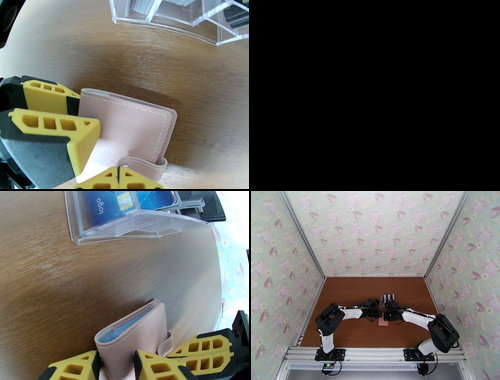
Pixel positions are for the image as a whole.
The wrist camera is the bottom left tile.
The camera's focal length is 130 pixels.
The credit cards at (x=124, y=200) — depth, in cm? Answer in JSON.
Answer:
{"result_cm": 6}
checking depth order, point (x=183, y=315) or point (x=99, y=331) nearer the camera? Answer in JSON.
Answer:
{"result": "point (x=99, y=331)"}
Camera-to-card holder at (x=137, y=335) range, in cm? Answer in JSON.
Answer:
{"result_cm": 9}
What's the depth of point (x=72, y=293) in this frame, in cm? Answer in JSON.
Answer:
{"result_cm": 8}
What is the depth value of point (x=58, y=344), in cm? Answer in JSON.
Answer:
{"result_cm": 7}
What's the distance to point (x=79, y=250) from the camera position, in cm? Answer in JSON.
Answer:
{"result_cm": 8}
